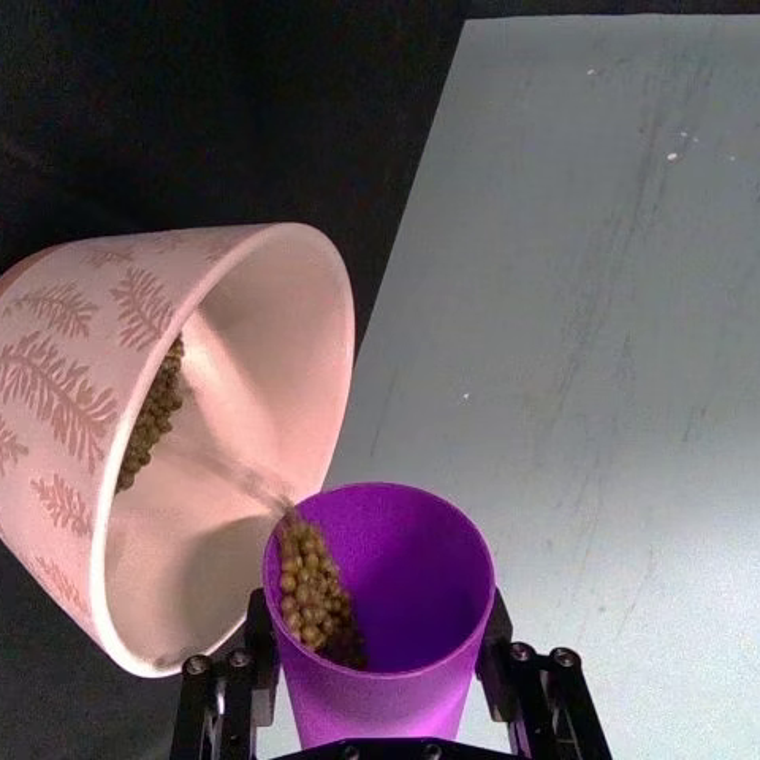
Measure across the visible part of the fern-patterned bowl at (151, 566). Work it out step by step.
True size ≈ 10.1 cm
Opposite edges: (39, 582), (244, 227)
Size in pixels = √((244 − 39)² + (582 − 227)²) = 410 px
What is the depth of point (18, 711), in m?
0.241
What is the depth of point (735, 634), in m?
0.621
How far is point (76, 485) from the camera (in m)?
0.132
